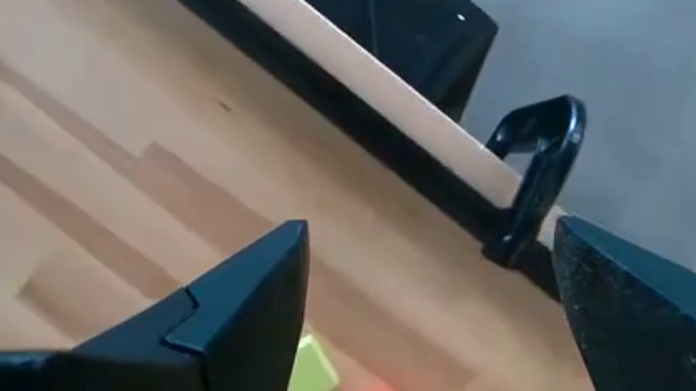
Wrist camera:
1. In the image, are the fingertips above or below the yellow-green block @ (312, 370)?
The fingertips appear above the yellow-green block @ (312, 370) in the image.
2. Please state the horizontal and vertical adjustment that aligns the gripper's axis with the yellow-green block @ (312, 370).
You'd move 50 mm left and 159 mm down.
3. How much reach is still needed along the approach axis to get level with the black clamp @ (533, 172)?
Something like 167 mm.
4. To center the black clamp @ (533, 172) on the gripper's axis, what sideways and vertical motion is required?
You'd move 68 mm right and 57 mm down.
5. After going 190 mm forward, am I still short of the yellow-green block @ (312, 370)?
nope
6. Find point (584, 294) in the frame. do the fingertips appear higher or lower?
The fingertips are higher in the frame.
